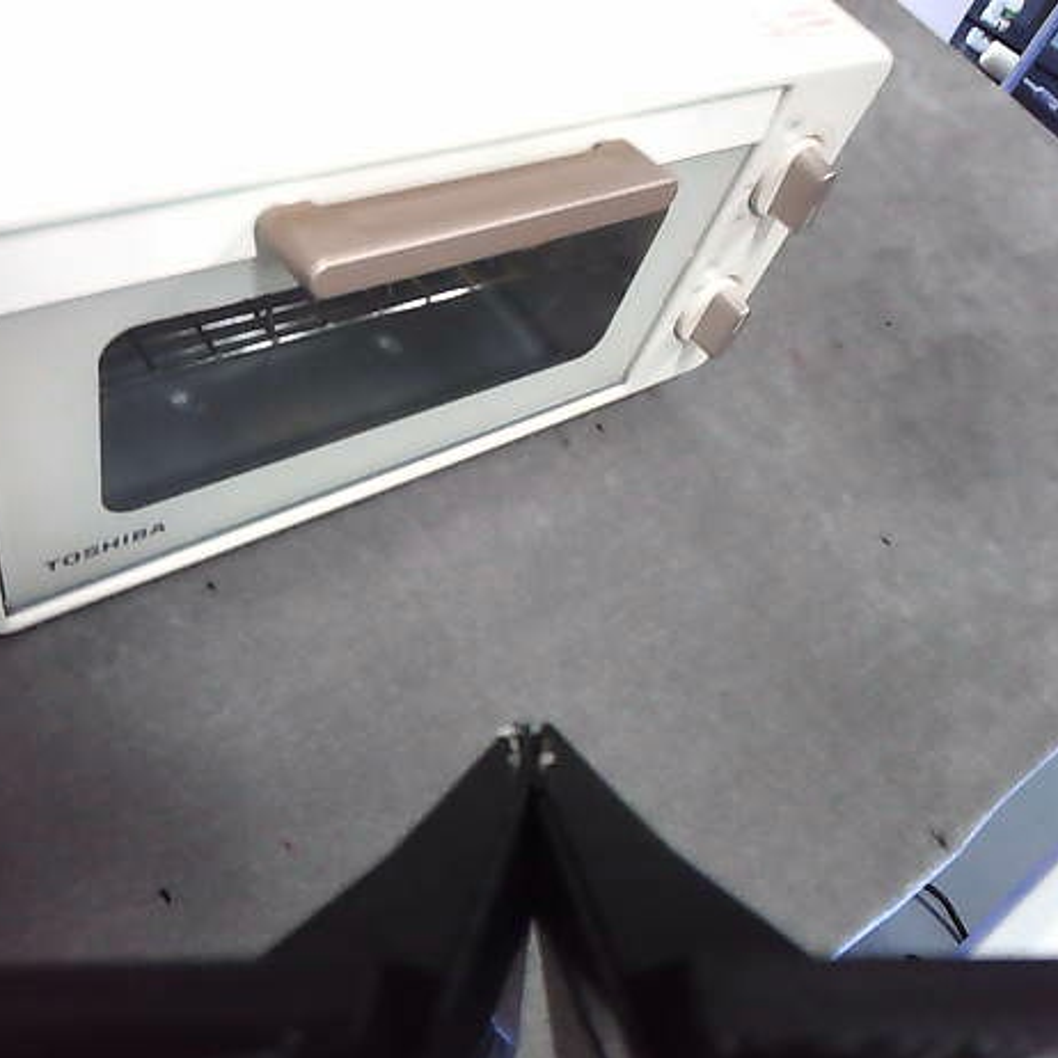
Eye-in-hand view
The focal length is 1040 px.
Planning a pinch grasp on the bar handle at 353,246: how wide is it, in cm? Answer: ~2.4 cm
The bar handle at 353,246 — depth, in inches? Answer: ~10.4 in
